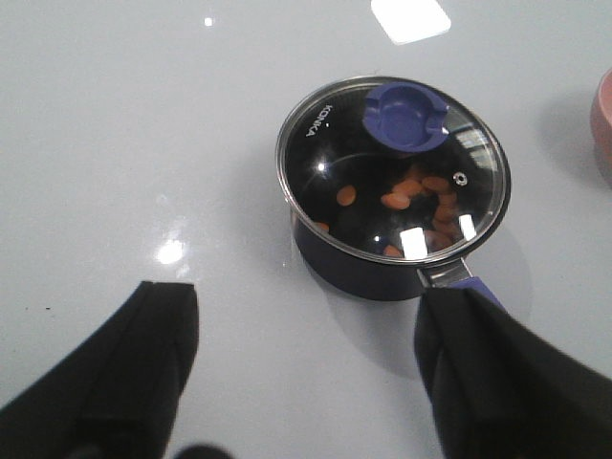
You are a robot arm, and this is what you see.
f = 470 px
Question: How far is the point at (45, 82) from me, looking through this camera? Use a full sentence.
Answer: The point at (45, 82) is at a depth of 517 mm.

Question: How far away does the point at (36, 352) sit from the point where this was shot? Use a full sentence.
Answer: Seen from the camera, the point at (36, 352) lies at a depth of 366 mm.

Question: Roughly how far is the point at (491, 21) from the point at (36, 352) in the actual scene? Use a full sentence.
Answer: Going straight from the point at (491, 21) to the point at (36, 352) covers 591 mm.

